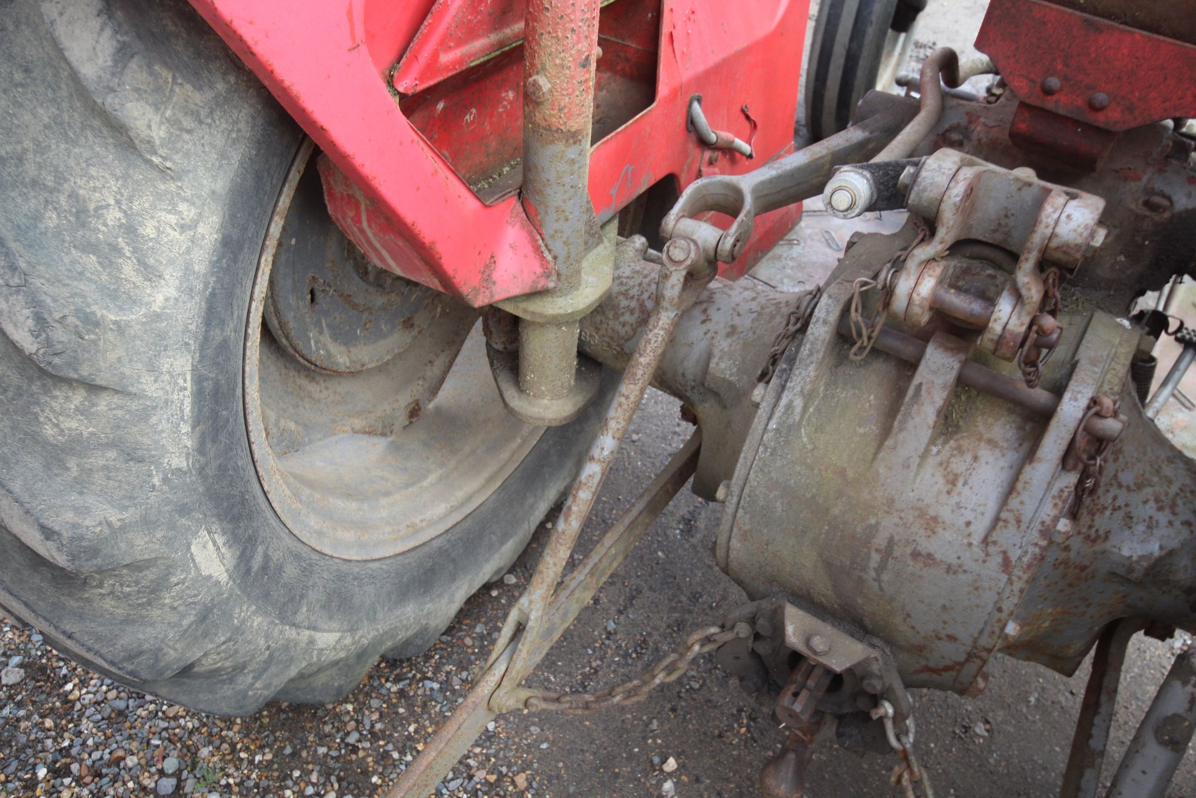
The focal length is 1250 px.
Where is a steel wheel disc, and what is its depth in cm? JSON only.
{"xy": [366, 393], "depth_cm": 160.8}
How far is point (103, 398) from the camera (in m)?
1.07
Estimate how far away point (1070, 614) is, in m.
1.34
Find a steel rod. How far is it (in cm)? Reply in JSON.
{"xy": [608, 444], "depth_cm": 134.9}
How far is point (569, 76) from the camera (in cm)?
115.7
